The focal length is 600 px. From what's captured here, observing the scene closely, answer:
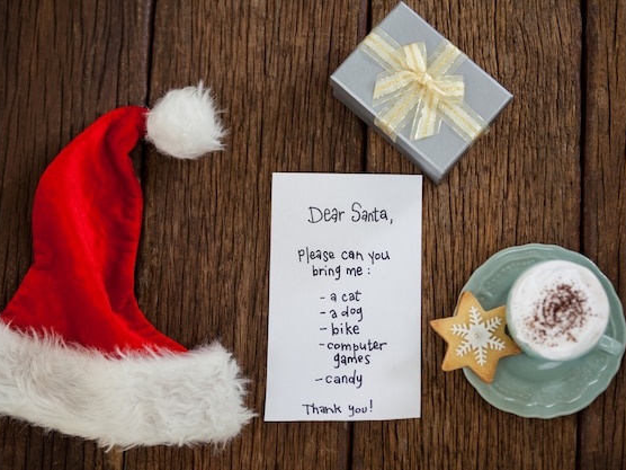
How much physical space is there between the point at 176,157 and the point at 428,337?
0.39m

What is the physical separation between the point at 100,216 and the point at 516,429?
58cm

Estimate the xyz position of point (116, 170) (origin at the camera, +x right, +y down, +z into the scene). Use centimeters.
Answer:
(-25, -8, 75)

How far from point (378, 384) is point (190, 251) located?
290mm

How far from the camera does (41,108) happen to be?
78 centimetres

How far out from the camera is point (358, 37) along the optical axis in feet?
2.59

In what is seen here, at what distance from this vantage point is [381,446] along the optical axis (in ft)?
2.45

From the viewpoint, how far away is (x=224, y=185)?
771 mm

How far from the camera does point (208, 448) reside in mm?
744

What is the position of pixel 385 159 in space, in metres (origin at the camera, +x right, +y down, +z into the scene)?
(0.09, -0.10, 0.77)

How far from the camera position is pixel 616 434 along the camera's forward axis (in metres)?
0.75

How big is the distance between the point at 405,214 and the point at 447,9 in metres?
0.28

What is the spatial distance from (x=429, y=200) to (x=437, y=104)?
124mm

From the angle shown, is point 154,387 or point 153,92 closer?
point 154,387

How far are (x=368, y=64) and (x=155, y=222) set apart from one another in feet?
1.08

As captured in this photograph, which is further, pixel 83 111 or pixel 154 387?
pixel 83 111

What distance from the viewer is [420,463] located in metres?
0.75

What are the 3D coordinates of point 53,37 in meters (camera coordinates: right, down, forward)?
(-0.34, -0.26, 0.79)

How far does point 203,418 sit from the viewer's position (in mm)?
662

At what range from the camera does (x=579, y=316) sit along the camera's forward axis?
2.19ft
